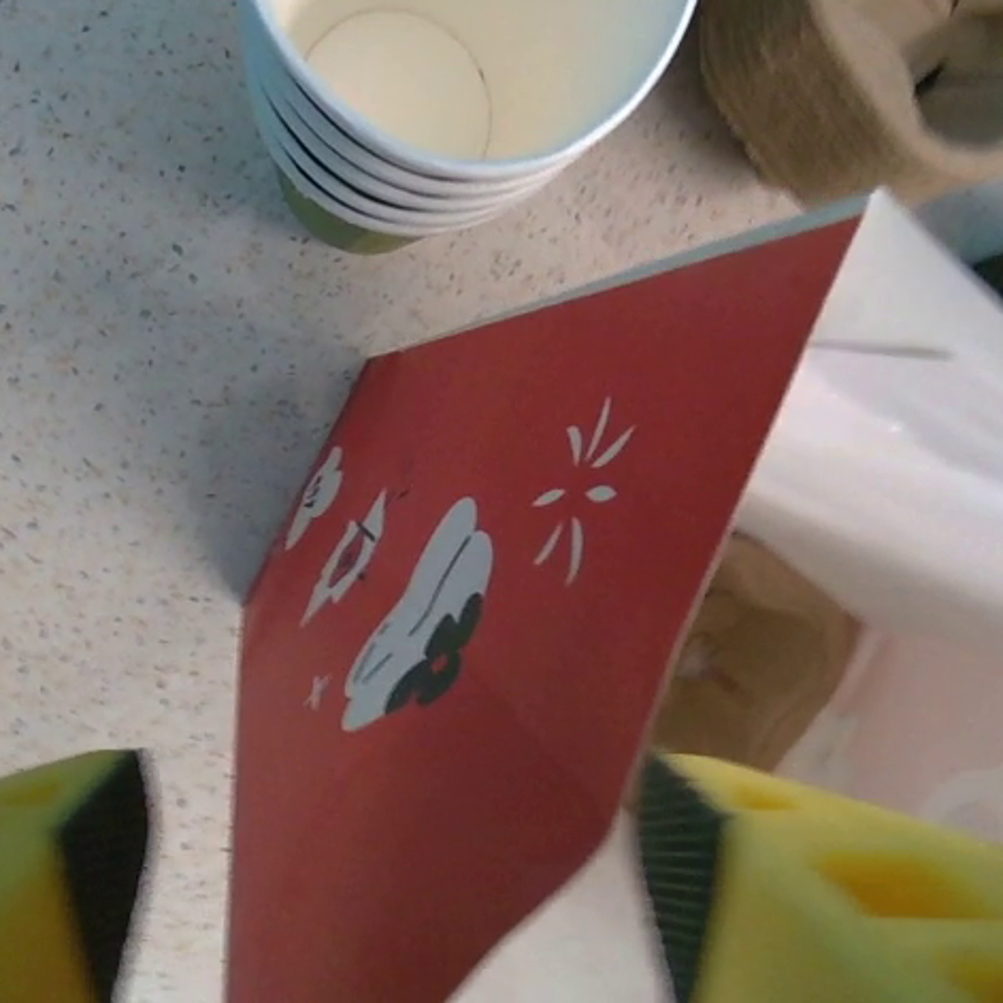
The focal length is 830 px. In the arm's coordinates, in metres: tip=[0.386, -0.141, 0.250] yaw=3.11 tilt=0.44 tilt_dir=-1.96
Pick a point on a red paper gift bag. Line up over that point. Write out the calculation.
Red paper gift bag: pixel (488, 567)
Spot straight below the gripper: (350, 679)
Error right in the image: about 0.019 m
Error up in the image: about 0.021 m
Image right, in the arm's axes = (cos(yaw), sin(yaw)) = (cos(3.11), sin(3.11)) = (-1.000, 0.032)
Image up, in the arm's axes = (-sin(yaw), cos(yaw)) = (-0.032, -1.000)
Move = error right * image right + error up * image up = 0.019 * (-1.000, 0.032) + 0.021 * (-0.032, -1.000) = (-0.020, -0.020) m
Target = tip + move = (0.386, -0.141) + (-0.020, -0.020) = (0.366, -0.161) m
Length of the move = sqrt((-0.020)^2 + (-0.020)^2) = 0.028 m
Lined up to begin with (within 0.02 m)? 0.028 >= 0.02, so no
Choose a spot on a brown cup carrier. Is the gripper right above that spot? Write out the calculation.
Brown cup carrier: pixel (818, 107)
Spot straight below the gripper: (350, 679)
Error right in the image: about 0.159 m
Error up in the image: about 0.142 m
Image right, in the arm's axes = (cos(yaw), sin(yaw)) = (cos(3.11), sin(3.11)) = (-1.000, 0.032)
Image up, in the arm's axes = (-sin(yaw), cos(yaw)) = (-0.032, -1.000)
Move = error right * image right + error up * image up = 0.159 * (-1.000, 0.032) + 0.142 * (-0.032, -1.000) = (-0.164, -0.137) m
Target = tip + move = (0.386, -0.141) + (-0.164, -0.137) = (0.222, -0.278) m
Length of the move = sqrt((-0.164)^2 + (-0.137)^2) = 0.214 m
Lined up (within 0.02 m)? 0.214 >= 0.02, so no
